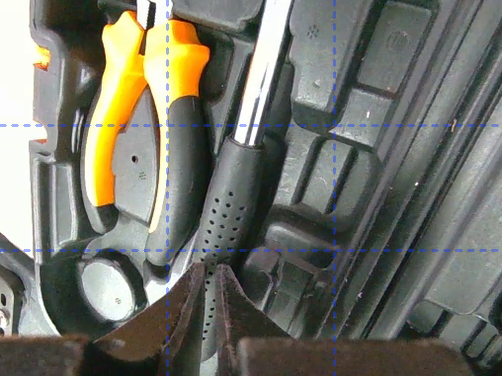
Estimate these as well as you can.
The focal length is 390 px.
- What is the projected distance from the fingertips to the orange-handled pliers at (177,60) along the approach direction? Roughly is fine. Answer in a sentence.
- Along the gripper's pointing direction, the orange-handled pliers at (177,60) lies ahead of the fingertips by 43mm.
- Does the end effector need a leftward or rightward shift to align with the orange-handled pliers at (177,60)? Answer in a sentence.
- From the hand's current position, the orange-handled pliers at (177,60) is to the left.
